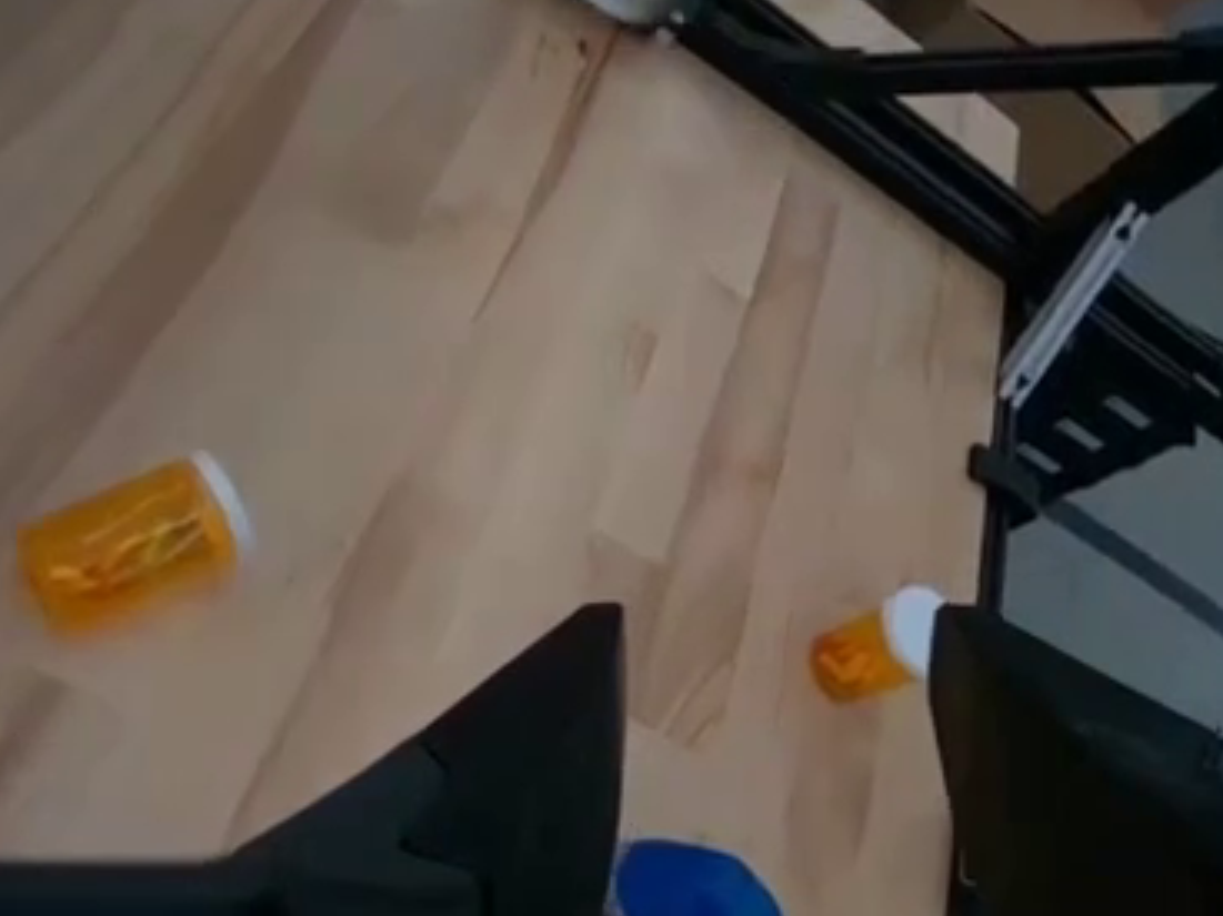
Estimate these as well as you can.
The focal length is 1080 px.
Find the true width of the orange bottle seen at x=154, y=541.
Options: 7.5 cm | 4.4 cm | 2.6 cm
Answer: 4.4 cm
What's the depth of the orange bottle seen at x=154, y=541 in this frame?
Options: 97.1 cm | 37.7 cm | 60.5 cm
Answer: 37.7 cm
